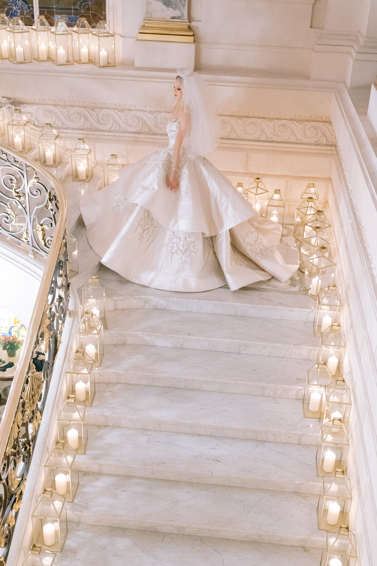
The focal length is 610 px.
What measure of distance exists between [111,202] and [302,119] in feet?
8.16

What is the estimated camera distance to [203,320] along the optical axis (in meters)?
5.22

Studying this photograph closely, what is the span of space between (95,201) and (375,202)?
114 inches

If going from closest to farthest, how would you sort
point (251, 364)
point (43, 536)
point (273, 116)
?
point (43, 536) < point (251, 364) < point (273, 116)

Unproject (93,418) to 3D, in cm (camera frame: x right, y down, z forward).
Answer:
(-70, 99, 453)

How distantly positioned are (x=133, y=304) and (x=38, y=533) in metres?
2.04

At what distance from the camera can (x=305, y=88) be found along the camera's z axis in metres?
6.60

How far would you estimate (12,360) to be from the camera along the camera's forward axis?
958 centimetres

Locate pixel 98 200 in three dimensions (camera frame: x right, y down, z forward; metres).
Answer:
(-0.86, -0.78, 5.86)

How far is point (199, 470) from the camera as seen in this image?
4259mm

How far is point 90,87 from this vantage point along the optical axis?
6850 mm

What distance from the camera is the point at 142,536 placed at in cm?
408

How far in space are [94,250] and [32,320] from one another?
5.85ft

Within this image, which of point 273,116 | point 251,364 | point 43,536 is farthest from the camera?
point 273,116

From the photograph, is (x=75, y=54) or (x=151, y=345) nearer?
(x=151, y=345)

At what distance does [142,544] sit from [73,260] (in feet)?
7.64

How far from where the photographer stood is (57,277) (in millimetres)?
4494

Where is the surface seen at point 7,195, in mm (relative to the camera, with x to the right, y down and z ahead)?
(-1613, -775, 5458)

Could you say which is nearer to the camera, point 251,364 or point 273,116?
point 251,364

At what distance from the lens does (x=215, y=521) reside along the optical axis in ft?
13.3

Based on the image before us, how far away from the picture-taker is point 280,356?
502cm

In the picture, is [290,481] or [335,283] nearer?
[290,481]

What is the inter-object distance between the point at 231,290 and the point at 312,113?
2.54 meters
